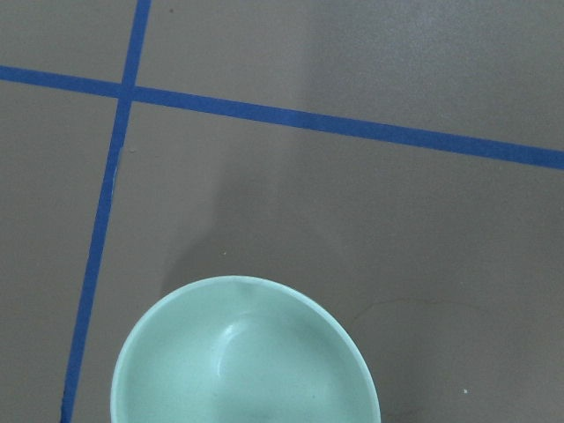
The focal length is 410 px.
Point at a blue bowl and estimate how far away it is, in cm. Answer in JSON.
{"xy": [232, 348], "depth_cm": 25.0}
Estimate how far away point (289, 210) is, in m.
0.251
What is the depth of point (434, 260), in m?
0.236
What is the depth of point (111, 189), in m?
0.272
